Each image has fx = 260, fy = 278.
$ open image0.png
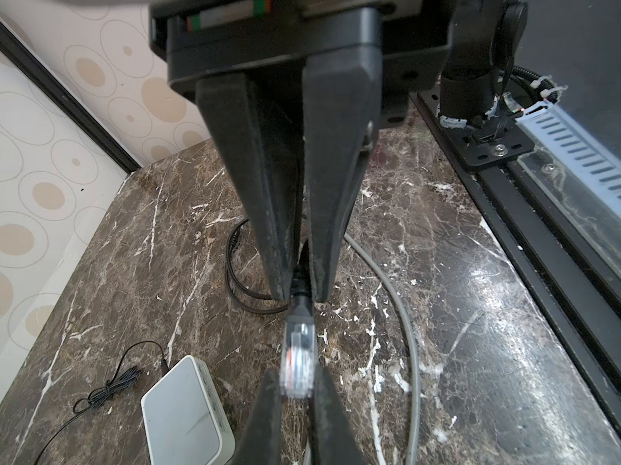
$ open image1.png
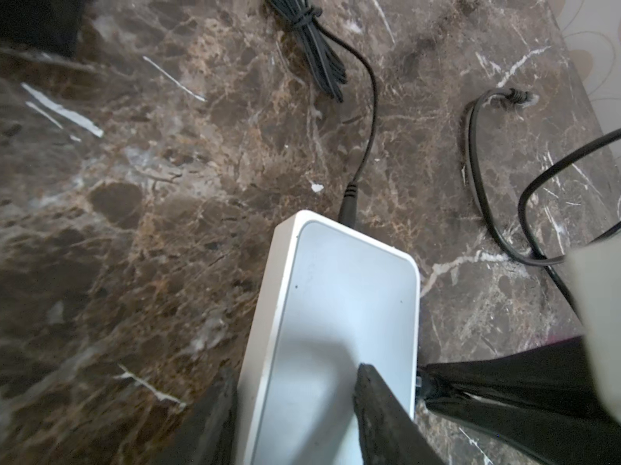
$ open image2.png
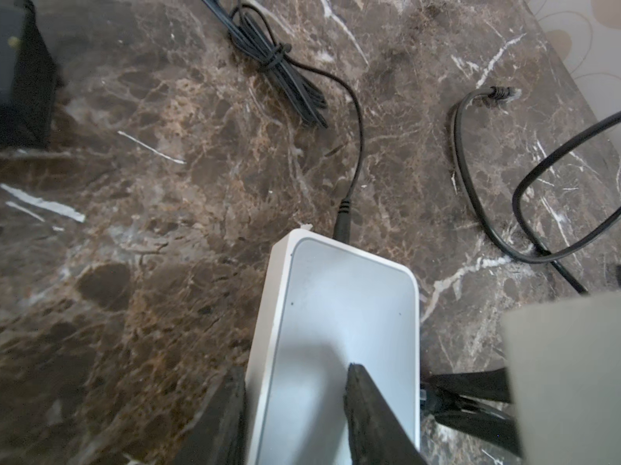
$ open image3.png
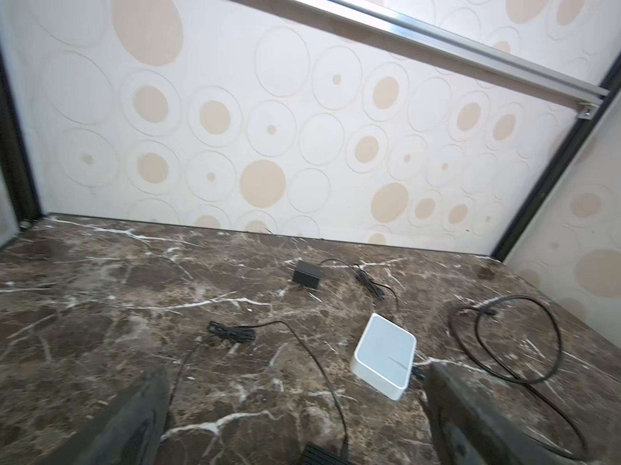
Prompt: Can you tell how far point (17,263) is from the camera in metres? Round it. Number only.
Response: 0.35

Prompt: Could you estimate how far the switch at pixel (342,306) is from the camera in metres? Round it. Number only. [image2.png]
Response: 0.10

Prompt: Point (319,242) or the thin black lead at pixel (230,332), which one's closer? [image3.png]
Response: thin black lead at pixel (230,332)

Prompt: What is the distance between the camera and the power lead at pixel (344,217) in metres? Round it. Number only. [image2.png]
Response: 0.14

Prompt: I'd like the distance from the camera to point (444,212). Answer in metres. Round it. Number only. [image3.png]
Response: 0.75

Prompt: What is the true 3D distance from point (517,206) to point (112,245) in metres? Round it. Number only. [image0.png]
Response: 0.66

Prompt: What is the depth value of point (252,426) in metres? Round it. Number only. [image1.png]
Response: 0.08

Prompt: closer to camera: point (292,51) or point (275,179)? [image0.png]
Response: point (292,51)

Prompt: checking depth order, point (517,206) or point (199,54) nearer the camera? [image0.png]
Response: point (199,54)

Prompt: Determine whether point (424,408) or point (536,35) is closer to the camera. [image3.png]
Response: point (424,408)

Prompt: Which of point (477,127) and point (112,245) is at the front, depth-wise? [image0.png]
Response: point (477,127)

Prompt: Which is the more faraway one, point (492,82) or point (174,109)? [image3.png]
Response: point (492,82)

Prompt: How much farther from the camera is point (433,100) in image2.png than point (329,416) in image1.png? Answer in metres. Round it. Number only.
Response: 0.13

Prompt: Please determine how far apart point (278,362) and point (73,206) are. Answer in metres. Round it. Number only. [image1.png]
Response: 0.08

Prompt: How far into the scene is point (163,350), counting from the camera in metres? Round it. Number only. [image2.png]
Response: 0.09

